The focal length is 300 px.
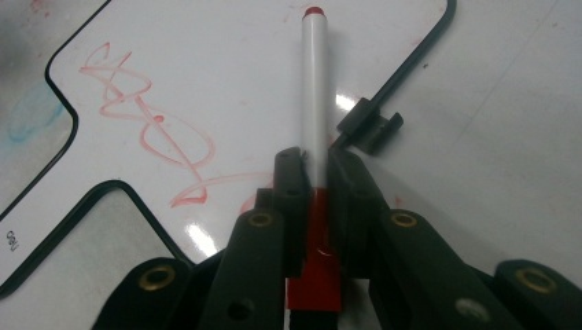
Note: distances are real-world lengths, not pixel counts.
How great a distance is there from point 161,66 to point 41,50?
128mm

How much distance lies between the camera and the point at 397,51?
125 millimetres

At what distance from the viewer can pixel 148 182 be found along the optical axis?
0.137 meters

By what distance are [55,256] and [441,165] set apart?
0.572ft

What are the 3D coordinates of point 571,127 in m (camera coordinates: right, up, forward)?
(0.092, 0.012, 0.097)

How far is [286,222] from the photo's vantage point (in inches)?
3.02

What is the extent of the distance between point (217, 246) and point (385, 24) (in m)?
0.118

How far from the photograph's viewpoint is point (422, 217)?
0.070 m

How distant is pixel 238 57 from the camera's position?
0.150 metres

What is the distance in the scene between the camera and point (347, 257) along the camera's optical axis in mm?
75

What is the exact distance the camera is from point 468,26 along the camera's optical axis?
12.1 centimetres

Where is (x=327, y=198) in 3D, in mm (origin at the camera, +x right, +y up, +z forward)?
(12, -11, 94)

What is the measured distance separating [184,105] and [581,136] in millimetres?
157

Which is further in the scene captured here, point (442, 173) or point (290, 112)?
point (290, 112)

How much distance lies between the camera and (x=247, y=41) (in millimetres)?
152

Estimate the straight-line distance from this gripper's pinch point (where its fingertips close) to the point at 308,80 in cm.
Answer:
3.9

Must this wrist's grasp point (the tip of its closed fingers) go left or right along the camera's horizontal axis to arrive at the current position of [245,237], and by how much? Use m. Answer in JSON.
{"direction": "left", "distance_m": 0.019}

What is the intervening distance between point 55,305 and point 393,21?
19.5 cm

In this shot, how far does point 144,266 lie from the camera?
0.059 m

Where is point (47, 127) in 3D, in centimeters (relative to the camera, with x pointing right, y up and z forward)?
(-15.0, 2.3, 18.2)

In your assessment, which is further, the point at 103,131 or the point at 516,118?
the point at 103,131

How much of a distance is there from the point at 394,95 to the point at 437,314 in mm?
92

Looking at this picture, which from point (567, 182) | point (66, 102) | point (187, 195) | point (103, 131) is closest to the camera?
point (567, 182)

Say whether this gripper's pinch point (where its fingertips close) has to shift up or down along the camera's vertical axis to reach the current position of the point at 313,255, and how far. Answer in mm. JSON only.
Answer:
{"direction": "down", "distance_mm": 19}

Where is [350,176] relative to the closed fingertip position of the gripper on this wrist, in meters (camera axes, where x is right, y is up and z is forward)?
(0.008, 0.003, -0.031)

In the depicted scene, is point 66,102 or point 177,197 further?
point 66,102

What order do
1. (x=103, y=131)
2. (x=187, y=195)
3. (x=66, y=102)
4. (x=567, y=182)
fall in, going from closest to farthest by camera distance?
(x=567, y=182) < (x=187, y=195) < (x=103, y=131) < (x=66, y=102)
